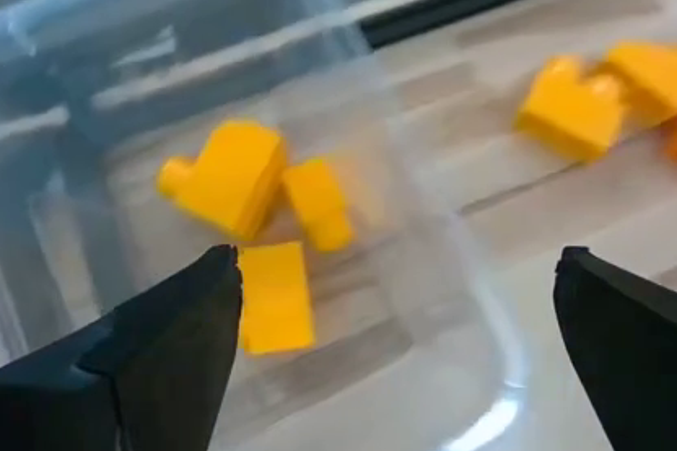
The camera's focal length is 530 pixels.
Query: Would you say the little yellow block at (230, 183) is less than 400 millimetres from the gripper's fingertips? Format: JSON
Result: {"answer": true}
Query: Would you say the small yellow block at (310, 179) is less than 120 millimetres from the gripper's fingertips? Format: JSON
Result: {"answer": false}
